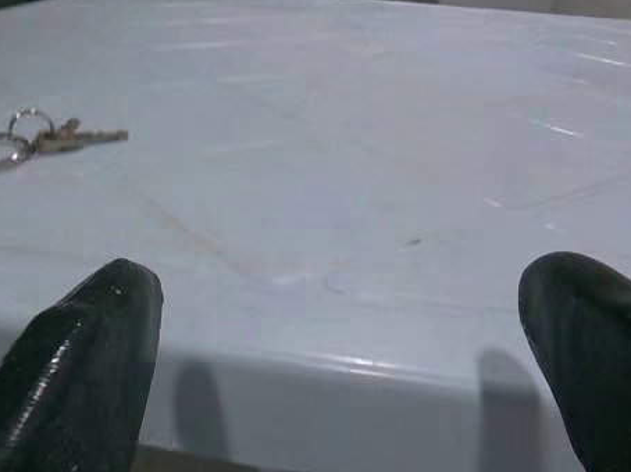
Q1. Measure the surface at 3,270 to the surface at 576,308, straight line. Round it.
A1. 16 cm or so.

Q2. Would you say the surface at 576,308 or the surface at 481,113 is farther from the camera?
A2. It would be the surface at 481,113.

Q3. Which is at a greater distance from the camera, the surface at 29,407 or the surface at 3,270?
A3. The surface at 3,270 sits farther back.

